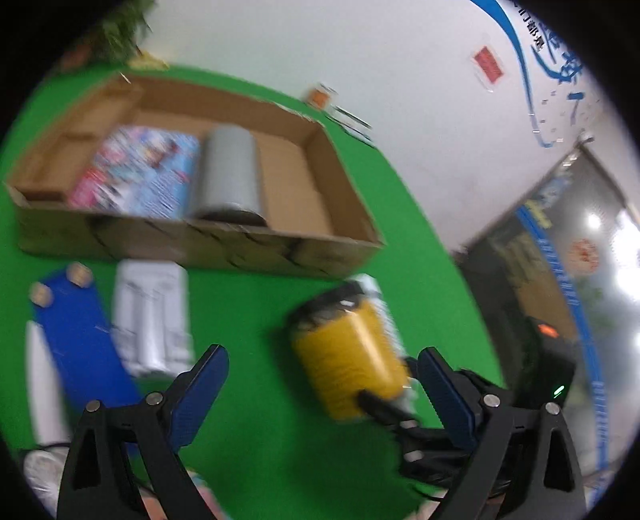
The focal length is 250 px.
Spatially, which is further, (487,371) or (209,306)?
(487,371)

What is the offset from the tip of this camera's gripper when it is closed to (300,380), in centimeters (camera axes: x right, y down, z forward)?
(-1.9, 6.7, 9.6)

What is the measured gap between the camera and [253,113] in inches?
15.16

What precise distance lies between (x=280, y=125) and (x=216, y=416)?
49.0 cm

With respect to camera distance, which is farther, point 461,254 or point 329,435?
point 461,254

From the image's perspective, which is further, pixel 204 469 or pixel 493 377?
pixel 493 377

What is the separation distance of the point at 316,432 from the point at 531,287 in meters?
2.279

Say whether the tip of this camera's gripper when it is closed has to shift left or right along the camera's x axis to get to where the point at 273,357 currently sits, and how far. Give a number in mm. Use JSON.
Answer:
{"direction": "left", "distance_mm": 44}

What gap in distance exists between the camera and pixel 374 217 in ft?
1.625

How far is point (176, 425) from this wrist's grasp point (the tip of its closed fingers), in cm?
8.7

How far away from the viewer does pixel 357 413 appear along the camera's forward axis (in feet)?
0.600

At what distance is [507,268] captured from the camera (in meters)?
1.764

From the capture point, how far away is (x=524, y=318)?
159.1 cm

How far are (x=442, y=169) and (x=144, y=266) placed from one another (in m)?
1.504

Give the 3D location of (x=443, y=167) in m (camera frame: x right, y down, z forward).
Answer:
(0.727, -0.640, 1.223)

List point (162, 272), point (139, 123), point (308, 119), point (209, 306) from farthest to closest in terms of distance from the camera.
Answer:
point (308, 119), point (139, 123), point (209, 306), point (162, 272)

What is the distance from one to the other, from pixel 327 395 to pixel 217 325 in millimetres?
117

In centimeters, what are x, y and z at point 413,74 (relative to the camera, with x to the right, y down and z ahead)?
(39.3, -84.4, 71.7)

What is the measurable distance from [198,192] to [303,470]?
0.274 metres

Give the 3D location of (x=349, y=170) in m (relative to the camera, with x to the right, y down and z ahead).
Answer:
(0.074, -0.267, 0.578)

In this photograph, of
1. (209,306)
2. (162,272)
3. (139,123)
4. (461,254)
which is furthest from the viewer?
(461,254)

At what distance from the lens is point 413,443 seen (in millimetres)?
147

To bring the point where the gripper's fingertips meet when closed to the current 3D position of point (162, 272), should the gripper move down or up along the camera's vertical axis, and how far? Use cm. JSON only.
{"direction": "up", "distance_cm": 3.8}

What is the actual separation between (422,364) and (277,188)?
0.331 meters

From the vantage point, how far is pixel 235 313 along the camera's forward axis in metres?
0.228

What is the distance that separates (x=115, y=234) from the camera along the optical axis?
0.155m

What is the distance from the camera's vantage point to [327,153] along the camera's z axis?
0.408 metres
